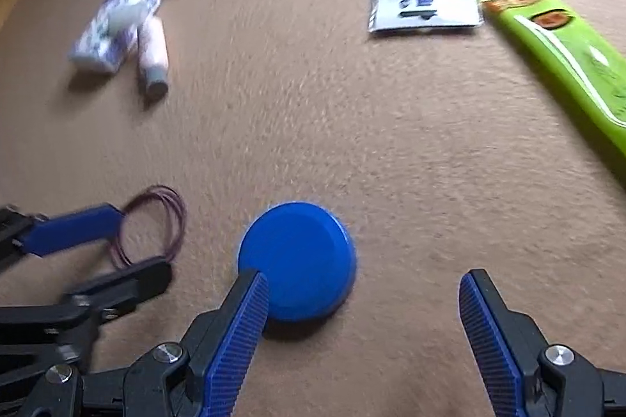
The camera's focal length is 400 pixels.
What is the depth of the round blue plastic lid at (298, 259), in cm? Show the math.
True span ≈ 4.9 cm
Opposite edges: (267, 211), (332, 312)
Span in the image = sqrt((332 - 267)^2 + (312 - 211)^2) = 120 px
Distance from the camera = focal length * true span / span in the image = 400 * 4.9 / 120 = 16.3 cm
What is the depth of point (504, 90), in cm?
17.9
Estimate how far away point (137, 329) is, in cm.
17.0
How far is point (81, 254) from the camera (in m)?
0.196
